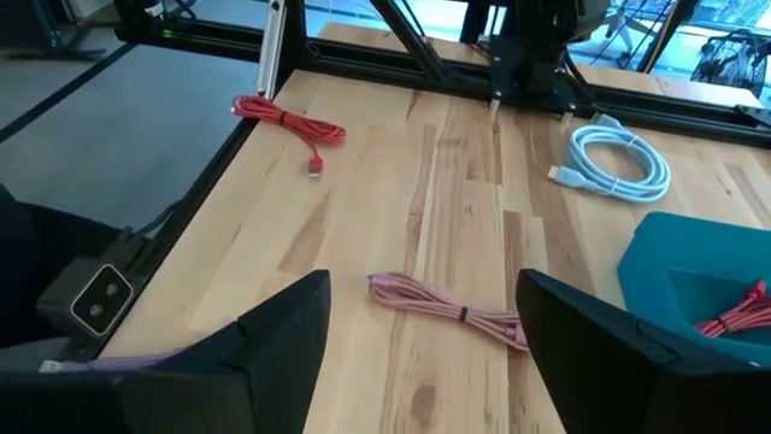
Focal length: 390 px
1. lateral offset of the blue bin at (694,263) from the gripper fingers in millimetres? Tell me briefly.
Estimate: 287 mm to the right.
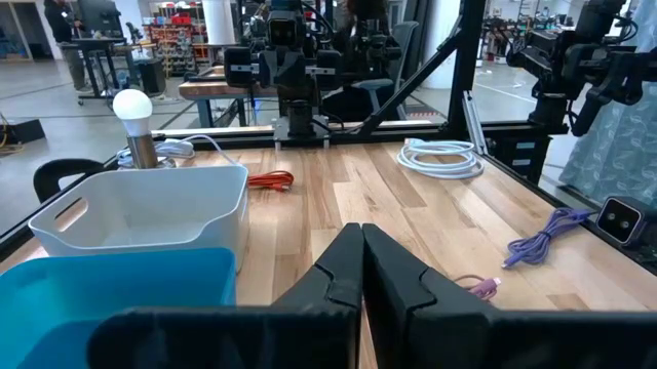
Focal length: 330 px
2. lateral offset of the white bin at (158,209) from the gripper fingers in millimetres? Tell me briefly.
Estimate: 251 mm to the left.
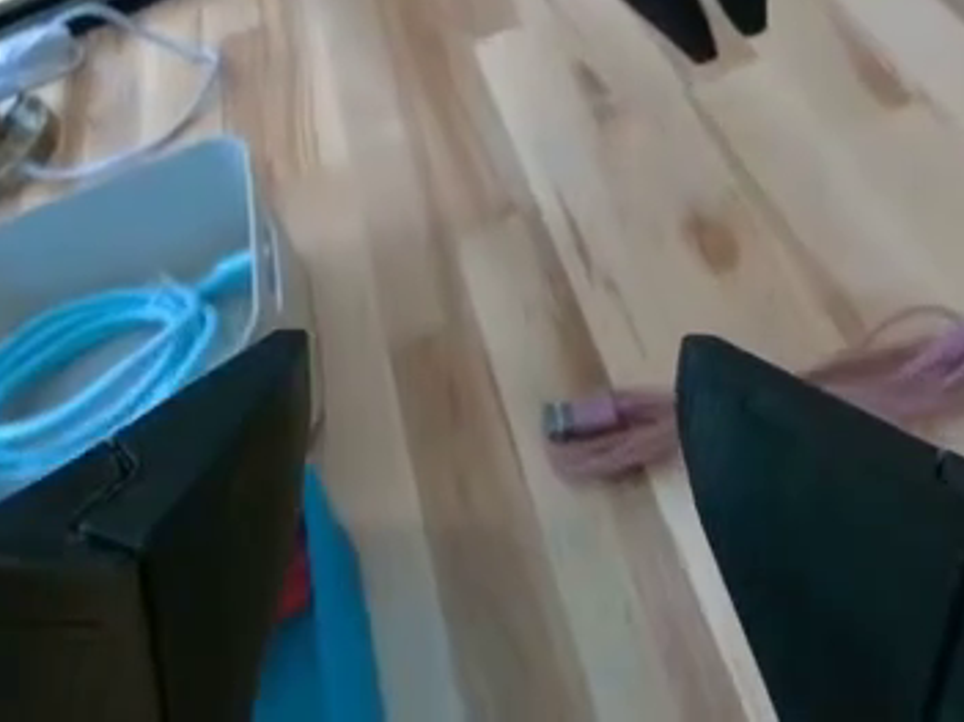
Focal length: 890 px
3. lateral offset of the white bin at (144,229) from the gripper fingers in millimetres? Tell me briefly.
Estimate: 155 mm to the left.
